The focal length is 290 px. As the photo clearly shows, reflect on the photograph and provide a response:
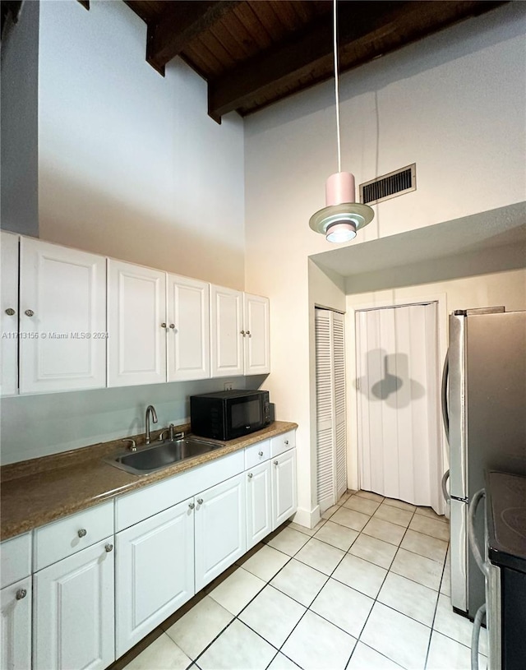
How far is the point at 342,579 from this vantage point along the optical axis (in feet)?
6.17

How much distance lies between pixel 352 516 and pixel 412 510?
602 millimetres

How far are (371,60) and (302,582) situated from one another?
148 inches

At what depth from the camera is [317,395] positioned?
2.63 meters

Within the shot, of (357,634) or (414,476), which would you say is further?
(414,476)

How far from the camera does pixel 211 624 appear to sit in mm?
1564

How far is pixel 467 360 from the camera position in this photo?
165 centimetres

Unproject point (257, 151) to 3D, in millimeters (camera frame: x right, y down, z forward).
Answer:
(-54, -1869, 2945)

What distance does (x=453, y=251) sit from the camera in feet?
8.14

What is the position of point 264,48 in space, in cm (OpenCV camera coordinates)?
(1, -234, 236)

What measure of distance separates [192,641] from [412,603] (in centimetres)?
125

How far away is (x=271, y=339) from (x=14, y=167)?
6.98ft

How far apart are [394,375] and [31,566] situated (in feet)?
9.47

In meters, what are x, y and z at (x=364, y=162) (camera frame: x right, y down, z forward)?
(0.79, -1.35, 2.26)

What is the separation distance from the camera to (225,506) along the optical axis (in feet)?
6.03

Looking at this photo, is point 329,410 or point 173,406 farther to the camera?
point 329,410

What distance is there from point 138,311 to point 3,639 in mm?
1388

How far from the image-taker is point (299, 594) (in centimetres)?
176

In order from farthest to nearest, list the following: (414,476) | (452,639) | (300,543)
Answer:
(414,476) → (300,543) → (452,639)

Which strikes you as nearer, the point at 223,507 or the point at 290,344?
the point at 223,507

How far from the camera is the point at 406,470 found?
2.83m

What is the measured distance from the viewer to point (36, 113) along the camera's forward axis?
165 centimetres

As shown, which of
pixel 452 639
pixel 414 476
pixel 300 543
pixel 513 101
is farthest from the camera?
pixel 414 476
